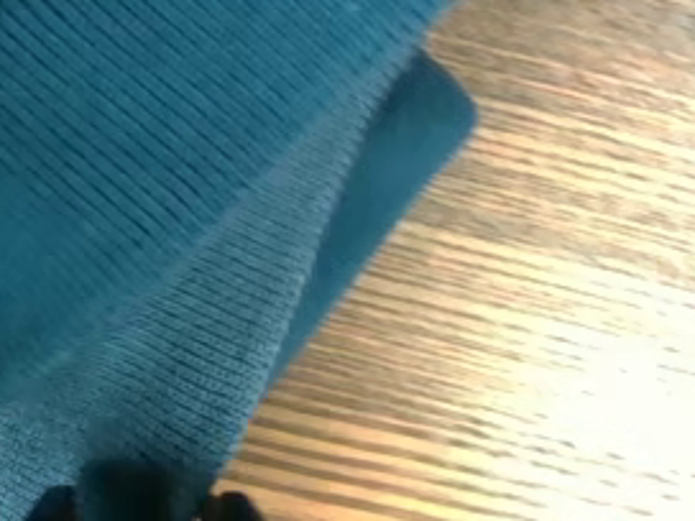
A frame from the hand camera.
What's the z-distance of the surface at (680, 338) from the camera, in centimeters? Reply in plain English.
The distance from the camera to the surface at (680, 338) is 17.6cm.
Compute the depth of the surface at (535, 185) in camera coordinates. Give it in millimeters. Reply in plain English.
The surface at (535, 185) lies at roughly 158mm from the camera.
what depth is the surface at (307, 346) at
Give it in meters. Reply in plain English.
The range from the camera to the surface at (307, 346) is 0.169m.
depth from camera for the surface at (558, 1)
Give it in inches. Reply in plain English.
The distance from the camera to the surface at (558, 1) is 5.6in.
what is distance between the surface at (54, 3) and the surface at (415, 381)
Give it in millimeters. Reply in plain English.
distance from the surface at (54, 3) to the surface at (415, 381) is roughly 119mm
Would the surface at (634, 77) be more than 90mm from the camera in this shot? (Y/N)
Y
